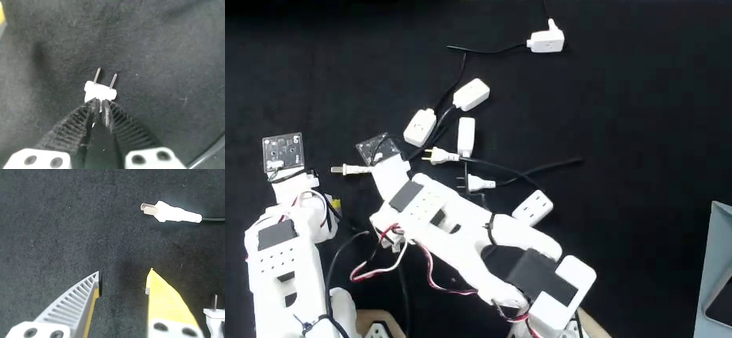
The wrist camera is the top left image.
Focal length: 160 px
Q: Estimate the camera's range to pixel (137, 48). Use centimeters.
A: Its depth is about 10.7 centimeters.
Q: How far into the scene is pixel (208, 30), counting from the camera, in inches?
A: 3.9 inches.
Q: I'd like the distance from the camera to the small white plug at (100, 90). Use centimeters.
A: Depth: 11.9 centimeters.
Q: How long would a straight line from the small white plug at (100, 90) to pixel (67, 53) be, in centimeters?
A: Best guess: 3.5 centimeters.
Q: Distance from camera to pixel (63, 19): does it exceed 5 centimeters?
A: Yes
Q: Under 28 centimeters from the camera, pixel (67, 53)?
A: Yes
